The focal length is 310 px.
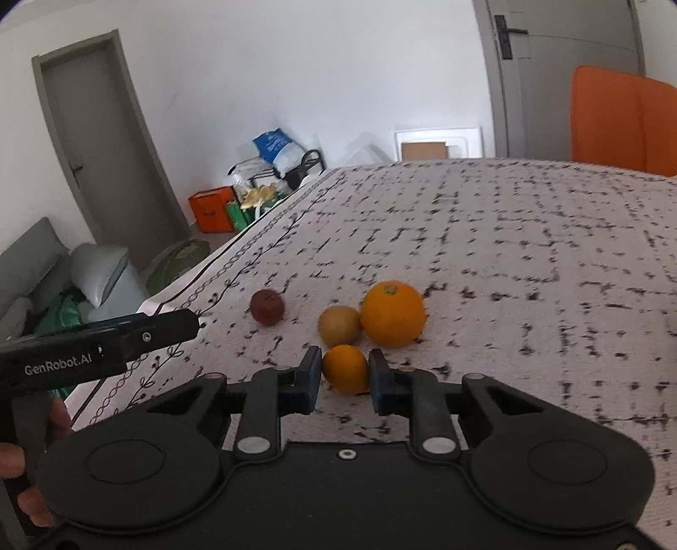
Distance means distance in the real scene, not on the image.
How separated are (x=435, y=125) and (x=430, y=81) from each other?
240 millimetres

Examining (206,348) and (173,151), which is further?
(173,151)

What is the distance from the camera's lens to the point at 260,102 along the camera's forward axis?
1.731 m

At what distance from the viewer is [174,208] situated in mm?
2348

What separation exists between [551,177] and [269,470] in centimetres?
40.4

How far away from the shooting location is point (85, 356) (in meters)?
0.096

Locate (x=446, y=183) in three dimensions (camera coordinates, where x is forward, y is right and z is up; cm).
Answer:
(35.1, 11.7, 11.4)

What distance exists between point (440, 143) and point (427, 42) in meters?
0.544

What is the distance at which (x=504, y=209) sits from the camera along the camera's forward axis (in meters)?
0.272

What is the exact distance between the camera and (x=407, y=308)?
167 millimetres

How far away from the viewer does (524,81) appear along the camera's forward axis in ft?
3.619

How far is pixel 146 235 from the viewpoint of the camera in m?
2.195

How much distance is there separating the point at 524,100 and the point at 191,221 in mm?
2599

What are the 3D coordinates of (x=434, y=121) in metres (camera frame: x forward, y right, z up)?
(1.443, 0.448, 0.815)

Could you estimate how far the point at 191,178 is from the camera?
2.349 metres

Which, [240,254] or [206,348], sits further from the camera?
[240,254]

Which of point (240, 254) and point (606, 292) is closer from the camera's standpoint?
point (606, 292)

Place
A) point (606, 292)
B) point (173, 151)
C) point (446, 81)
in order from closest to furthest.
point (606, 292) → point (446, 81) → point (173, 151)

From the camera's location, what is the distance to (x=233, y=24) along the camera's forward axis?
4.564 ft

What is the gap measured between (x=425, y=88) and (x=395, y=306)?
5.151 feet

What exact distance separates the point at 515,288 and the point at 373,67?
1.619 metres

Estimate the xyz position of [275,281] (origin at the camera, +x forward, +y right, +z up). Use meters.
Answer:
(0.259, -0.060, -0.002)

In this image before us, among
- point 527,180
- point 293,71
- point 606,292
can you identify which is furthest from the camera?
point 293,71
